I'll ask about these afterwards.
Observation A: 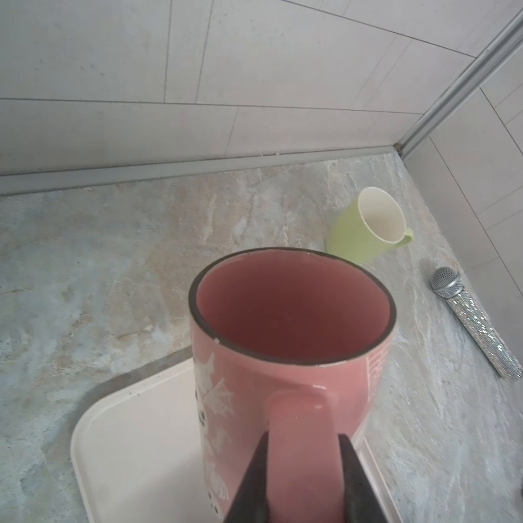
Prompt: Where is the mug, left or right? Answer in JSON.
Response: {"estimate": "right"}

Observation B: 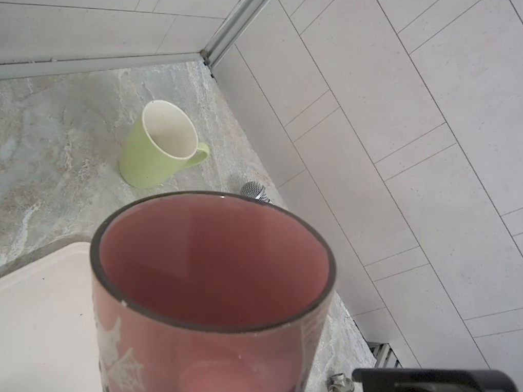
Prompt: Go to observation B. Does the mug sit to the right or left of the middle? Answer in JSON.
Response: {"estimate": "left"}

